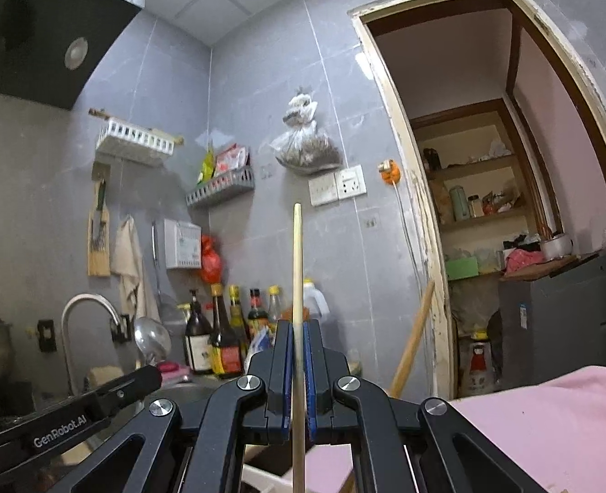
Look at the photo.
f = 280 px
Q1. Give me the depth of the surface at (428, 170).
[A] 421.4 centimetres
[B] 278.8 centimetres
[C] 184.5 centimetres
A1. C

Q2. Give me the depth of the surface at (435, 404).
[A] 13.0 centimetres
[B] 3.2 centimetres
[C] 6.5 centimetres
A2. C

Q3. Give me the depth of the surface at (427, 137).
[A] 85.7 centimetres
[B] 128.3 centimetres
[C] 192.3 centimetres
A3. C

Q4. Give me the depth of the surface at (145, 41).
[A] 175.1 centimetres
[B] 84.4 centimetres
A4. B

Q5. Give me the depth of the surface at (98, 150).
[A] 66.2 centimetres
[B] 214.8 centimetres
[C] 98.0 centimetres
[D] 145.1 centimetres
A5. A

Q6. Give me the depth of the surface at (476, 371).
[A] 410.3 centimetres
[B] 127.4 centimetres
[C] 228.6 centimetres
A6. B

